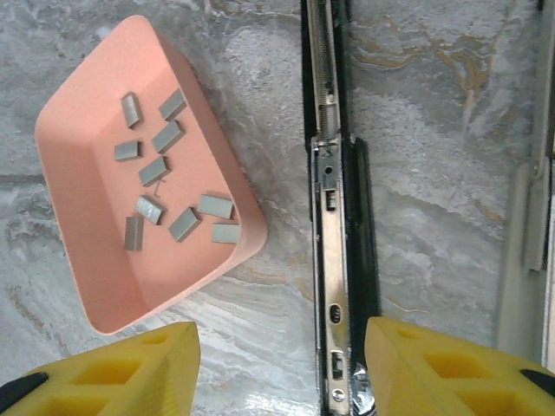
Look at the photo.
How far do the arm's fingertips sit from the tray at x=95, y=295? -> 181 mm
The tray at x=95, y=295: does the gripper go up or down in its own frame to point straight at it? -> down
